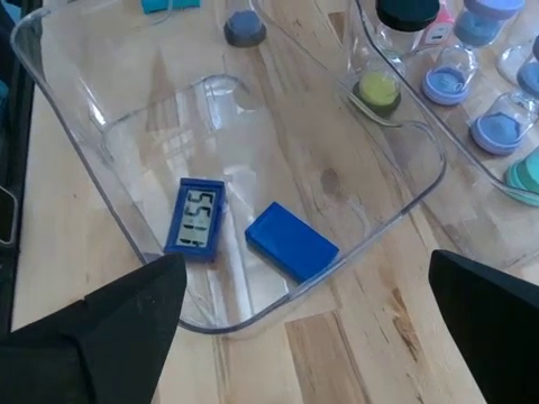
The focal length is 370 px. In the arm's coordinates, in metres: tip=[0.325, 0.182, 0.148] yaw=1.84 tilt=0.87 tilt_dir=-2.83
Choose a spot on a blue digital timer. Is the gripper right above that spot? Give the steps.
Blue digital timer: at (199, 217)
Spot straight below the gripper: (308, 343)
Error right in the picture ≈ -0.078 m
Error up in the picture ≈ 0.085 m
Picture right, in the arm's axes = (cos(yaw), sin(yaw)) = (cos(1.84), sin(1.84)) = (-0.266, 0.964)
Picture up, in the arm's axes = (-sin(yaw), cos(yaw)) = (-0.964, -0.266)
Move = error right * picture right + error up * picture up = -0.078 * (-0.266, 0.964) + 0.085 * (-0.964, -0.266) = (-0.061, -0.098) m
New position = tip + move = (0.325, 0.182) + (-0.061, -0.098) = (0.264, 0.084) m
Distance to move = sqrt((-0.061)^2 + (-0.098)^2) = 0.115 m
Lined up (within 0.02 m)? 0.115 >= 0.02, so no
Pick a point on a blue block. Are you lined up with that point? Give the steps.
Blue block: at (291, 238)
Spot straight below the gripper: (308, 343)
Error right in the picture ≈ -0.010 m
Error up in the picture ≈ 0.068 m
Picture right, in the arm's axes = (cos(yaw), sin(yaw)) = (cos(1.84), sin(1.84)) = (-0.266, 0.964)
Picture up, in the arm's axes = (-sin(yaw), cos(yaw)) = (-0.964, -0.266)
Move = error right * picture right + error up * picture up = -0.010 * (-0.266, 0.964) + 0.068 * (-0.964, -0.266) = (-0.063, -0.028) m
New position = tip + move = (0.325, 0.182) + (-0.063, -0.028) = (0.262, 0.154) m
Distance to move = sqrt((-0.063)^2 + (-0.028)^2) = 0.069 m
Lined up (within 0.02 m)? 0.069 >= 0.02, so no
